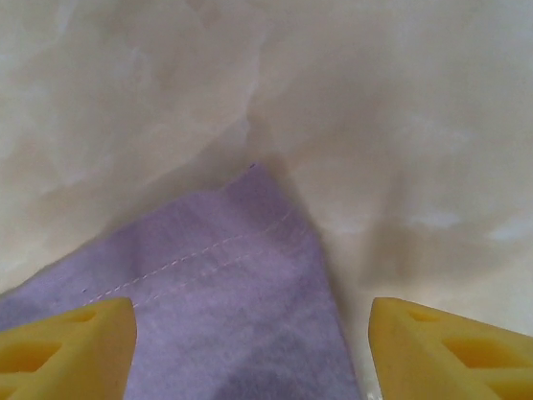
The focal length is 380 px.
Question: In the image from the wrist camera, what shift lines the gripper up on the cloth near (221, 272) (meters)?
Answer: I'd say 0.009 meters left and 0.001 meters up.

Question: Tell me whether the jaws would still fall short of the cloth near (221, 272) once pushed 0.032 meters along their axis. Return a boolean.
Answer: false

